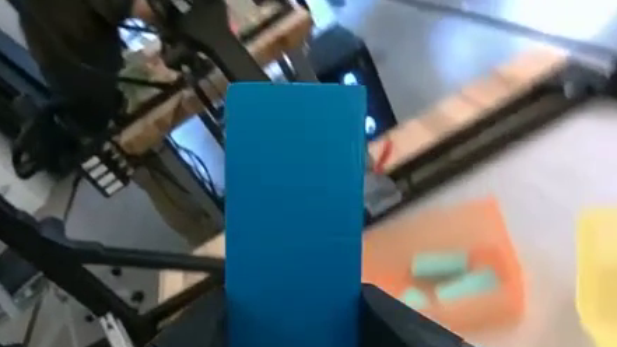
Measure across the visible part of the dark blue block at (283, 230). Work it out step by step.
Actual size ≈ 2.9 cm
Edges: (225, 230), (361, 230)
Apparent size = 361 - 225 = 136 px
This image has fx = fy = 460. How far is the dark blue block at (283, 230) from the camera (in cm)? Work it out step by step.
Depth = focal length · actual size / apparent size = 460 · 2.9 / 136 = 9.8 cm
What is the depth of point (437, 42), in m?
2.669
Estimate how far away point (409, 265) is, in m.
0.557
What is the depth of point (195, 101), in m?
1.566
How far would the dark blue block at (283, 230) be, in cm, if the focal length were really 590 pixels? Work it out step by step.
Depth = focal length · actual size / apparent size = 590 · 2.9 / 136 = 12.6 cm
